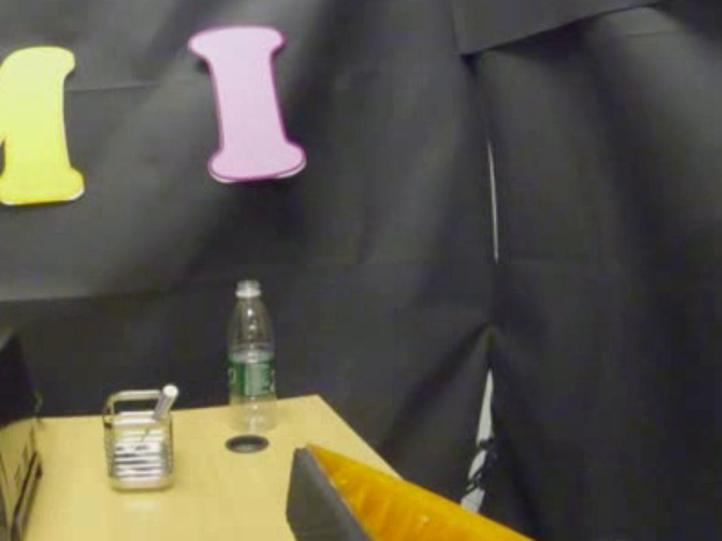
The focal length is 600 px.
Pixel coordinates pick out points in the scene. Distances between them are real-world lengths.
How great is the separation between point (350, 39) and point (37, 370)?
2.782 feet

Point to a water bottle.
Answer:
[252,354]

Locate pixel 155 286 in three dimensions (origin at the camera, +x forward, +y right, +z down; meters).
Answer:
(0.879, -0.320, 0.031)

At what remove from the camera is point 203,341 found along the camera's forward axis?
2.990 ft

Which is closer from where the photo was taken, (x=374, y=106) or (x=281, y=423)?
(x=281, y=423)

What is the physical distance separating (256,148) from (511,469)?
80.6 centimetres

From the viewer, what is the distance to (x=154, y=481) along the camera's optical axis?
1.858 feet

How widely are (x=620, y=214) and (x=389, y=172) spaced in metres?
0.414

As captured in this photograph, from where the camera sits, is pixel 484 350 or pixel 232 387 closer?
pixel 232 387

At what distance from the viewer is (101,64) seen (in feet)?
2.803

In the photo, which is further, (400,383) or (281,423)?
(400,383)

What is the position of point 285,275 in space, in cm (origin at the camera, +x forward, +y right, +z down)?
(95.7, -12.4, 1.0)

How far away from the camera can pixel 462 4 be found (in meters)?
0.997

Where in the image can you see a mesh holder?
(141, 439)

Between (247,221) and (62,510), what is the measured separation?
0.584m

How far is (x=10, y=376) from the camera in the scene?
1.668ft

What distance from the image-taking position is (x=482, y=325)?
107.0cm

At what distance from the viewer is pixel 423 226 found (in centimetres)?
101.5

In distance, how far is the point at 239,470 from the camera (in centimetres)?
61.9
